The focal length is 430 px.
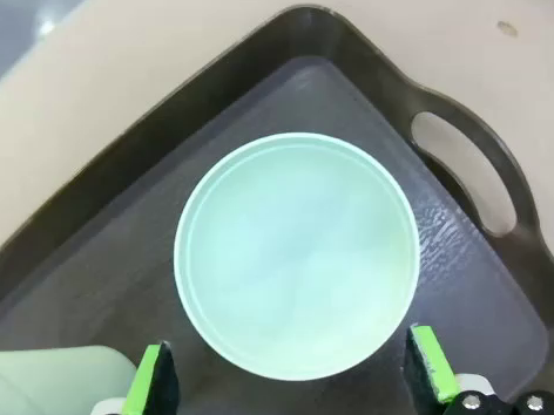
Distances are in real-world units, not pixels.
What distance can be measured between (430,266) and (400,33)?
0.496 feet

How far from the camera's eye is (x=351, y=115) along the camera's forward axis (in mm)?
252

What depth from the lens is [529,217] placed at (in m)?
0.20

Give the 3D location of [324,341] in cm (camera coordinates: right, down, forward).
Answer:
(2.2, 6.1, 18.7)

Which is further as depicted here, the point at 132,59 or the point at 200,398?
the point at 132,59

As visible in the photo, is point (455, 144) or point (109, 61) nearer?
point (455, 144)

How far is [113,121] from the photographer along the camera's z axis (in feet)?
0.92

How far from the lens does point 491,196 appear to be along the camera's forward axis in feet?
0.77

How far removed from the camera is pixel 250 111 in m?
0.26

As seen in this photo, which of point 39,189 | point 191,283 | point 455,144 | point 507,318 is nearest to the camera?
point 191,283

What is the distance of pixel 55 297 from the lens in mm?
263

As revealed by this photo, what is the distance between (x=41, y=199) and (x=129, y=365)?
13.7 cm

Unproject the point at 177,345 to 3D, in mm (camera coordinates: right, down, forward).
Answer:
(-59, 84, 245)

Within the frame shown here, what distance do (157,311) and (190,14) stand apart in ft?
0.68

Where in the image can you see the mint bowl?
(297,257)

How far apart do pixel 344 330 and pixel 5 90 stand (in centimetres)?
32.9

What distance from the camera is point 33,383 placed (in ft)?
0.48

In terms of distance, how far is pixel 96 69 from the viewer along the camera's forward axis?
11.45 inches
